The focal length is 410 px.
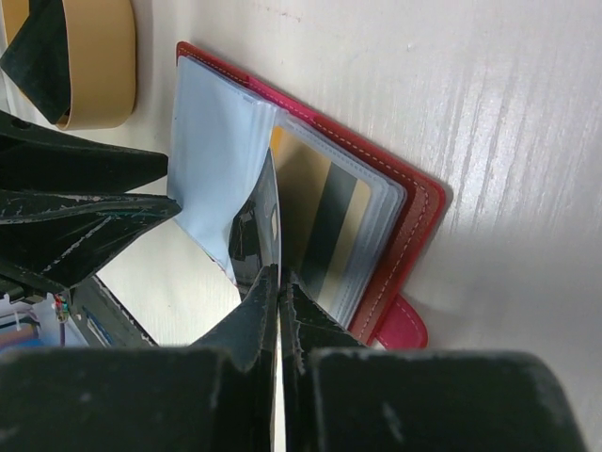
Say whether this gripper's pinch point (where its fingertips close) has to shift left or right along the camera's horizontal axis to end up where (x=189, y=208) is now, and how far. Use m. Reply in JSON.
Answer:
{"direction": "left", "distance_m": 0.053}

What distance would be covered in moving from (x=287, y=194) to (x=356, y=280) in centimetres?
4.2

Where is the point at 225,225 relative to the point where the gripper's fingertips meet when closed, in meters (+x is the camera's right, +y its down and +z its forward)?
(-0.029, -0.018, 0.047)

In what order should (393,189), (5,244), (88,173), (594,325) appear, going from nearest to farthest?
1. (594,325)
2. (393,189)
3. (5,244)
4. (88,173)

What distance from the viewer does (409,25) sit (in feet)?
0.396

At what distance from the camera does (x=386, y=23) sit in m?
0.126

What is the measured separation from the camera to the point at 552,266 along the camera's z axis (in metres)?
0.105

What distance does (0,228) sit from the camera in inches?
7.44

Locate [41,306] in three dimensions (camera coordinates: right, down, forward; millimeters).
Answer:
(-498, 154, 754)

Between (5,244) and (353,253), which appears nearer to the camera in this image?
(353,253)

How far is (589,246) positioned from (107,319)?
0.437 m

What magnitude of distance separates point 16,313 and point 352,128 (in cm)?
93.9

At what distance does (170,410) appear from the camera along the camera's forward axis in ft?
0.099

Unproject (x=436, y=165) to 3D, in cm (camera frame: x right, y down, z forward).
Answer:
(4.0, -1.8, 12.3)

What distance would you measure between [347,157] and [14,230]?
0.559ft

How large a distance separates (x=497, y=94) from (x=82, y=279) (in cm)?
22.1

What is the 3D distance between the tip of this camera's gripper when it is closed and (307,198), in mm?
29

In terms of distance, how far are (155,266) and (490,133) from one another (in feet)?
0.835

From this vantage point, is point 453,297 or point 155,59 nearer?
point 453,297

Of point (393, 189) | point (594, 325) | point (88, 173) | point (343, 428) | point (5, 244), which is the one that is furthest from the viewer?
point (88, 173)

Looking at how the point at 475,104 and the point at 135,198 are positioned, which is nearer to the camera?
the point at 475,104

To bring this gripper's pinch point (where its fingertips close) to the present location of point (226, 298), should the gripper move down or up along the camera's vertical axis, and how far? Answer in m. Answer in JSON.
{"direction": "down", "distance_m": 0.024}

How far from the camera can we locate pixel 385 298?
139mm

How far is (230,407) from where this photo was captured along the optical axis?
1.61 inches

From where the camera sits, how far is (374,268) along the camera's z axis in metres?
0.138

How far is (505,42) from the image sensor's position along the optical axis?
0.339ft

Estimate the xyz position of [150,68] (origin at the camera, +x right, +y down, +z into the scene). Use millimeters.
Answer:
(-92, -97, 245)
